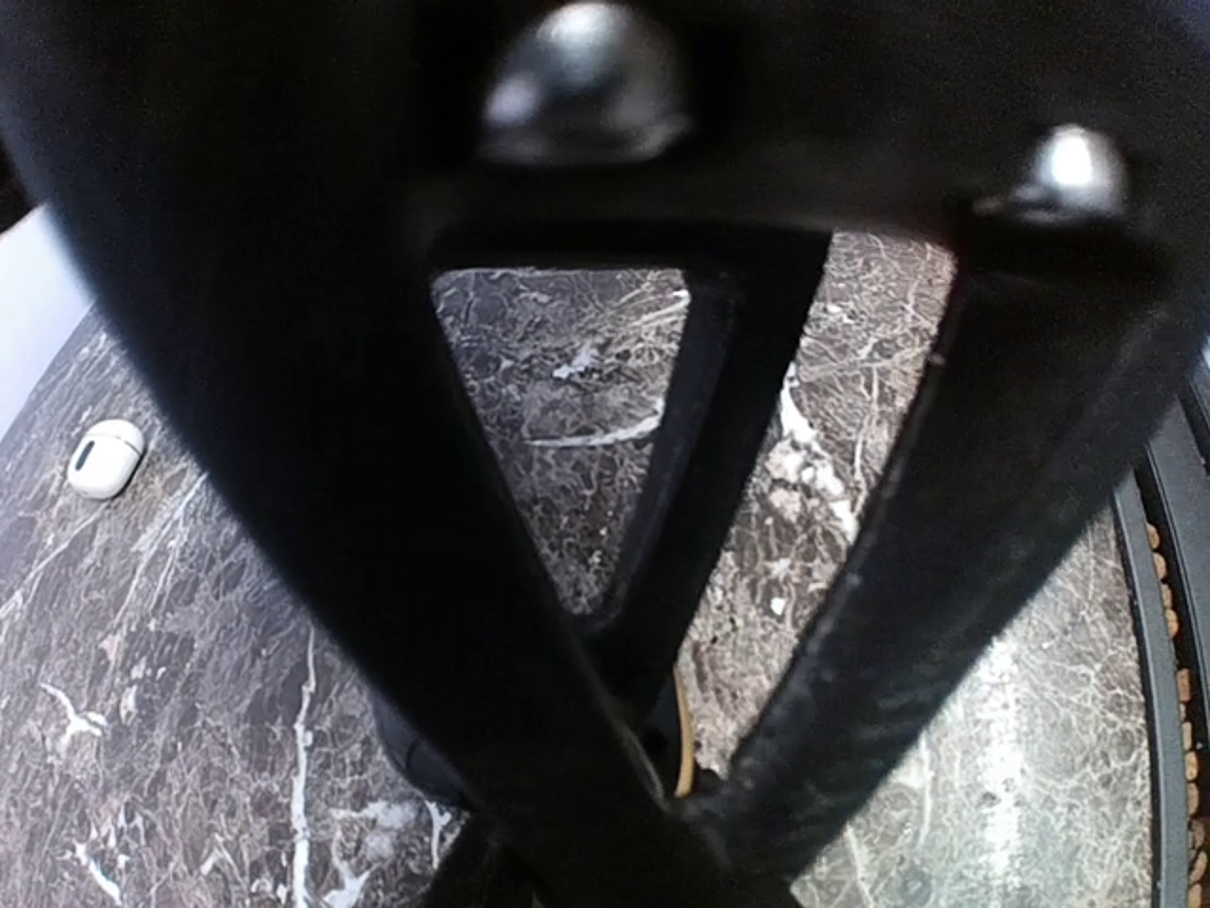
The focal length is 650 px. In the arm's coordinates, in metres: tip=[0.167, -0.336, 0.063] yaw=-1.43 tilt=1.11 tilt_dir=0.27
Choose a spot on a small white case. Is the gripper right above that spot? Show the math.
Small white case: at (103, 464)
Spot straight below the gripper: (664, 829)
Gap right in the picture ≈ -0.272 m
Gap up in the picture ≈ 0.150 m
Picture right, in the arm's axes = (cos(yaw), sin(yaw)) = (cos(-1.43), sin(-1.43)) = (0.140, -0.990)
Picture up, in the arm's axes = (-sin(yaw), cos(yaw)) = (0.990, 0.140)
Move = gap right * picture right + gap up * picture up = -0.272 * (0.140, -0.990) + 0.150 * (0.990, 0.140) = (0.110, 0.290) m
Goal = tip + move = (0.167, -0.336) + (0.110, 0.290) = (0.277, -0.046) m
Distance to move = sqrt(0.110^2 + 0.290^2) = 0.310 m
Lined up (within 0.02 m)? 0.310 >= 0.02, so no
